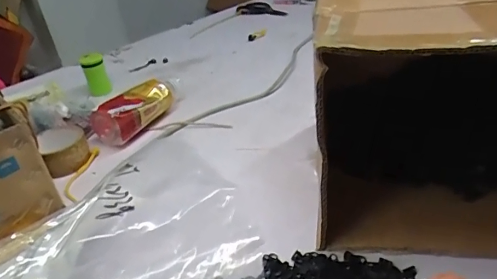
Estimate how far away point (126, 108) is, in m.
0.714
